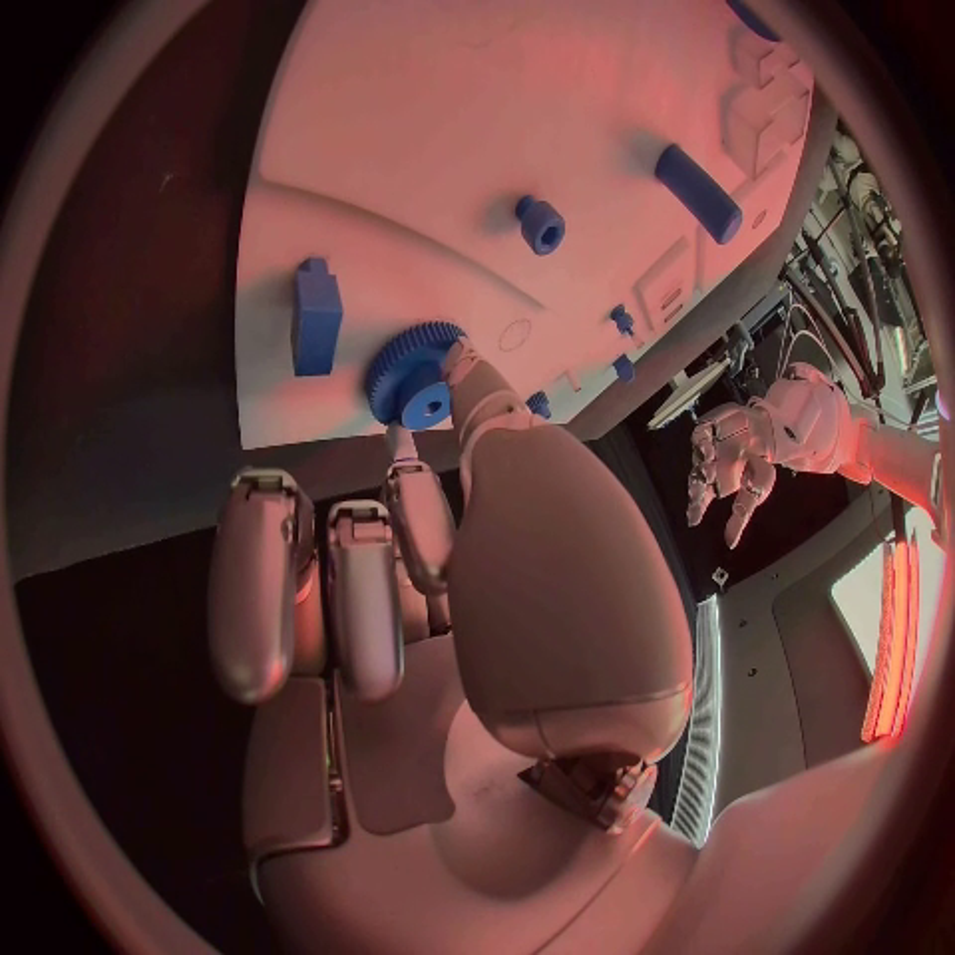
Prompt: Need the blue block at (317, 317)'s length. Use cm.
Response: Around 3.1 cm long.

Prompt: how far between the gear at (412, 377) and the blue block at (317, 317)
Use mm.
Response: The distance is about 62 mm.

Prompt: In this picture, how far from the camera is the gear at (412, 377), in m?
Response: I'd say 0.120 m.

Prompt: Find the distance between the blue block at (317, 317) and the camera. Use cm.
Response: About 6.0 cm from the camera.

